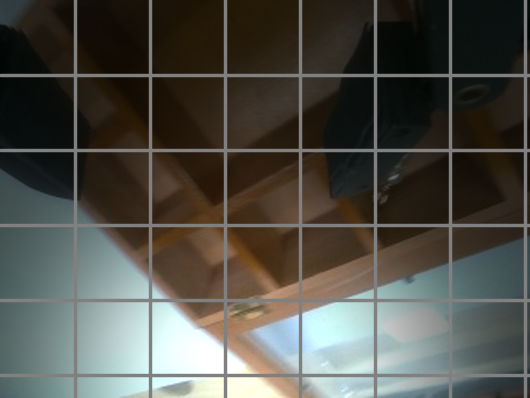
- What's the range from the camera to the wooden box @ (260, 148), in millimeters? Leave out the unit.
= 209
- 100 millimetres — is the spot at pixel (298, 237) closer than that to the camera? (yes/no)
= No
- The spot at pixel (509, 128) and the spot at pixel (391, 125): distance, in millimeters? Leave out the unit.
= 167
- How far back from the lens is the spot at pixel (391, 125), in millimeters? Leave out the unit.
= 66
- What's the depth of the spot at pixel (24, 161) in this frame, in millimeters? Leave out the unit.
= 73
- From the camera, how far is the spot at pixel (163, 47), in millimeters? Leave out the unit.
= 198
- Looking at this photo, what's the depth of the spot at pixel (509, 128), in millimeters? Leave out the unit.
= 194
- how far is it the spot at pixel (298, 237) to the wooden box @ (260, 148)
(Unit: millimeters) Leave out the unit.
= 65
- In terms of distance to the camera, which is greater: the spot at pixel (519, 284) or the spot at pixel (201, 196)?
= spot at pixel (519, 284)
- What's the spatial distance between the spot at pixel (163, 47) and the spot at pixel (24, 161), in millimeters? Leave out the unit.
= 148
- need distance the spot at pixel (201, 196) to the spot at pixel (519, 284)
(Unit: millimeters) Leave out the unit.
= 213
